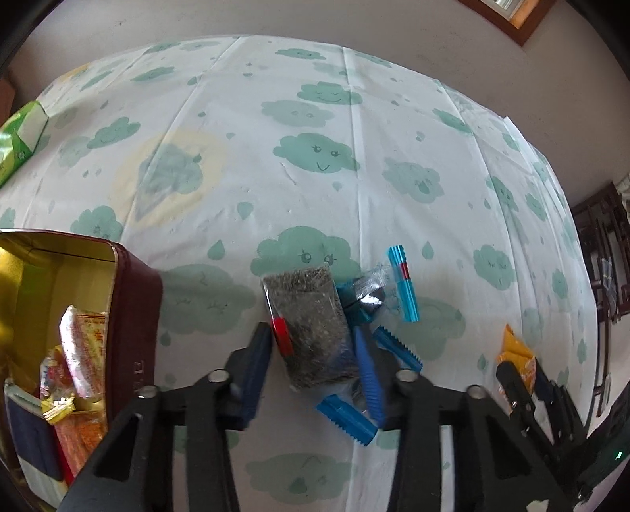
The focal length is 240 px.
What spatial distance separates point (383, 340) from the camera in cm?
13.1

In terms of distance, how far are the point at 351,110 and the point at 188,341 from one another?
0.25 metres

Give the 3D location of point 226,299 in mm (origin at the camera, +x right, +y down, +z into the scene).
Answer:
(-52, 25, 136)

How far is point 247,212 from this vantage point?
0.515ft

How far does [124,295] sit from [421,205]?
21.3 centimetres

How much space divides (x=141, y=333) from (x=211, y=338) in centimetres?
4.2

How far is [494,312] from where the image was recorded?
170 millimetres

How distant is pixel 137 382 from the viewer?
88mm

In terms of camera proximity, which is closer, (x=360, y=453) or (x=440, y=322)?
(x=360, y=453)

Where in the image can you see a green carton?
[21,136]

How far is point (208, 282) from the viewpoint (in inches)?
5.39

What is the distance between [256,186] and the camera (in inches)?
6.50

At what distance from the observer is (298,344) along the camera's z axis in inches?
4.20

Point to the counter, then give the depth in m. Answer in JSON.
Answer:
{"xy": [354, 116], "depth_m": 0.215}

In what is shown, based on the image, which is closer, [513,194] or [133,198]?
[133,198]

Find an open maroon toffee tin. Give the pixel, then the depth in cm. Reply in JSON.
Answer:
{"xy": [131, 298], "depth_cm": 9.2}

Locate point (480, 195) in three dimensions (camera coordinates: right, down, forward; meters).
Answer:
(0.180, -0.068, 0.217)

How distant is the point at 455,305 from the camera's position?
0.540ft

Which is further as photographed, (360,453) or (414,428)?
(360,453)

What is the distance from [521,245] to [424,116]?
0.640 feet
